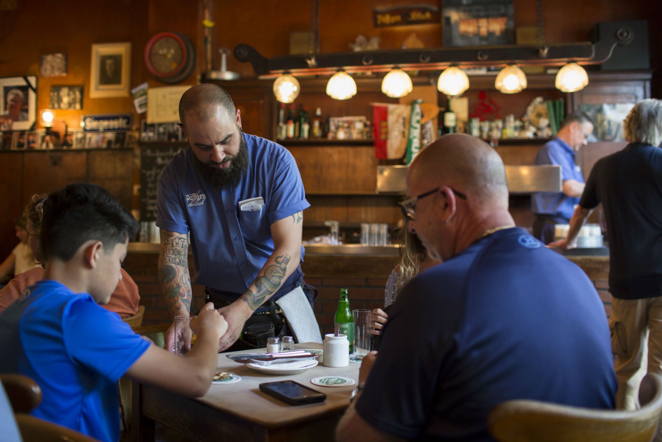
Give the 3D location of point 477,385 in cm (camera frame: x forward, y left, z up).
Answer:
(93, -25, -28)

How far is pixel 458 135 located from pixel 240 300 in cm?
107

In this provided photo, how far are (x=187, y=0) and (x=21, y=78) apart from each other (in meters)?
2.60

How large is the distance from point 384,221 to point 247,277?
4.42 m

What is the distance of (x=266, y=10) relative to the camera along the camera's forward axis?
269 inches

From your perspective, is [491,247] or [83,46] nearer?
[491,247]

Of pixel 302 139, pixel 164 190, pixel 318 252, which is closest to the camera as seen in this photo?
pixel 164 190

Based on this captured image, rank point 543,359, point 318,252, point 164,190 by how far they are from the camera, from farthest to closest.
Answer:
1. point 318,252
2. point 164,190
3. point 543,359

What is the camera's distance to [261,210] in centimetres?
231

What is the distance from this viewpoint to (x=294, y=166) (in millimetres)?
2385

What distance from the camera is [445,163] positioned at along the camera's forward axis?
1160 mm

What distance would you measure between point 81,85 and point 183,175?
18.6 ft

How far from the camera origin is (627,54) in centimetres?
609

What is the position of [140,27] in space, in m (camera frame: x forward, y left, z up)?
(7.04, 2.42, 2.46)

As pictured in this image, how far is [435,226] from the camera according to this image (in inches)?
46.5

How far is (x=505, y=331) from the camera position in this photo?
93 centimetres

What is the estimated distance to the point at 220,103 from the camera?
6.84 ft

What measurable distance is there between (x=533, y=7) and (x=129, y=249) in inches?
206

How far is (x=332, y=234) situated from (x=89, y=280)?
4611 mm

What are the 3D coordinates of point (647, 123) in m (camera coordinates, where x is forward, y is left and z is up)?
(3.06, -1.75, 0.54)

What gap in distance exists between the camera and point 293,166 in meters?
2.39

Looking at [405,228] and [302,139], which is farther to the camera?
[302,139]

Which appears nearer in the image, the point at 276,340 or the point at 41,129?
the point at 276,340
